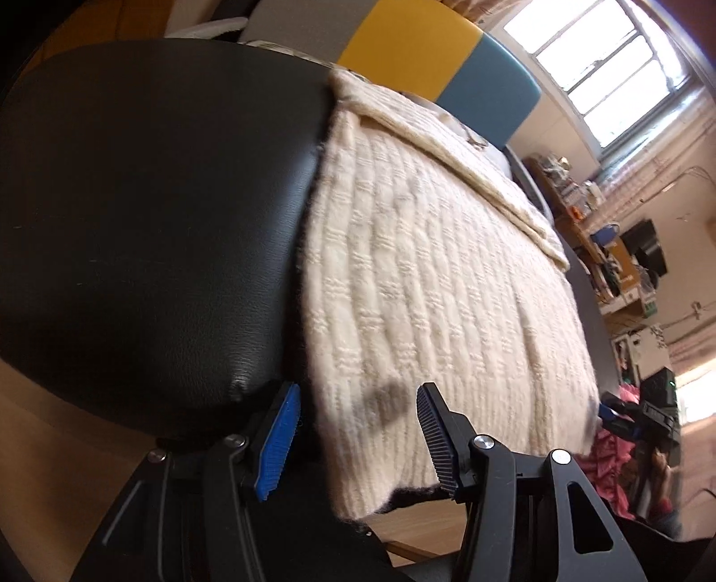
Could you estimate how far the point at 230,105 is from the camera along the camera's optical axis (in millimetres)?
172

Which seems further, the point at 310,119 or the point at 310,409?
the point at 310,119

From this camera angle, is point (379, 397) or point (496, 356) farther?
point (496, 356)

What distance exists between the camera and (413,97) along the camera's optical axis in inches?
27.30

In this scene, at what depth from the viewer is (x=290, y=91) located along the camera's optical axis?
227 millimetres

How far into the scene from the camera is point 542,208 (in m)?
0.70

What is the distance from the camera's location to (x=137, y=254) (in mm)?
97

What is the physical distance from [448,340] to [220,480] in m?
0.14

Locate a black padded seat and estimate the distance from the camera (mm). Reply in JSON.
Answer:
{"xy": [148, 215], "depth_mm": 106}

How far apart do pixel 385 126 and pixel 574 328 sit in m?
0.36

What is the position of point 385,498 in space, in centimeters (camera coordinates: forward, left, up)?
(11.2, -1.4, -9.3)

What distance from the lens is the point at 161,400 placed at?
0.09 m

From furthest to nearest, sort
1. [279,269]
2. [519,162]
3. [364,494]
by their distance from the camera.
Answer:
1. [519,162]
2. [279,269]
3. [364,494]

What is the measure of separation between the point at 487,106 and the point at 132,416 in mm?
1200

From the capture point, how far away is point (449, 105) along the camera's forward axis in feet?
2.44

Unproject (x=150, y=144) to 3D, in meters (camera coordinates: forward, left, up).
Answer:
(0.121, 0.142, 0.114)

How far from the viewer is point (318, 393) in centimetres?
11.5

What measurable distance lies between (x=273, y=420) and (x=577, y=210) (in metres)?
1.65
